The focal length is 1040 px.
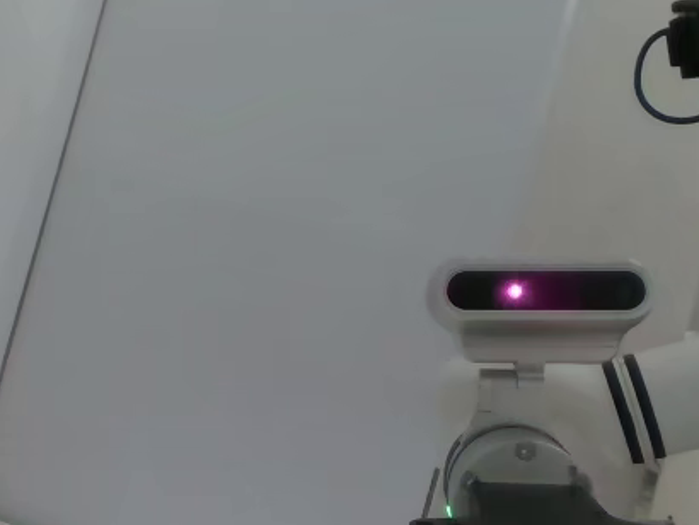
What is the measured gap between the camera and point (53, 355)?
2.829ft

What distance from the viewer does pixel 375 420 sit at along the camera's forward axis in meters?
0.83

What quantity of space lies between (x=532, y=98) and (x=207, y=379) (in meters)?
0.35

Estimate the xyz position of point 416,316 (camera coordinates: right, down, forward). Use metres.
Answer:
(0.054, 0.043, 0.830)

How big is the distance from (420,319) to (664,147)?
1005 millimetres

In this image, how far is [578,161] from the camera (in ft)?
5.70

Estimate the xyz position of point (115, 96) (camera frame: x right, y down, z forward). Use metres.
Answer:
(-0.198, -0.140, 0.875)

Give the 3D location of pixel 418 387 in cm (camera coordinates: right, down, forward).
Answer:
(5.5, 10.0, 82.5)

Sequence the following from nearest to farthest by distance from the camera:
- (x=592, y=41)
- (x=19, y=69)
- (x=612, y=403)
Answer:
(x=612, y=403) < (x=19, y=69) < (x=592, y=41)

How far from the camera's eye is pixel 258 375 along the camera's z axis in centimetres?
84.3

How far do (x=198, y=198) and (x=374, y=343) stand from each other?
19.0 centimetres

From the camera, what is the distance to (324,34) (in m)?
0.86

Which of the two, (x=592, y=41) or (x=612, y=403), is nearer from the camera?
(x=612, y=403)

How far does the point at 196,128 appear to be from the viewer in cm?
86.6

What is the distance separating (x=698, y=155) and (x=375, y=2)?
98.2 cm

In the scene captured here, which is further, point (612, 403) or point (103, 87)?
point (103, 87)

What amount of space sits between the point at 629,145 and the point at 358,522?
3.505ft

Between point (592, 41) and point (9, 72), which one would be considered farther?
point (592, 41)

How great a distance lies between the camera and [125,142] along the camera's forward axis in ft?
2.86

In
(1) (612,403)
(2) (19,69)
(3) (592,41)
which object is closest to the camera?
(1) (612,403)

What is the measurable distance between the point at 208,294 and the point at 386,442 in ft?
0.62

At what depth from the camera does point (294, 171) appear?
85.3cm

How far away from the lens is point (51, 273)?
0.87m
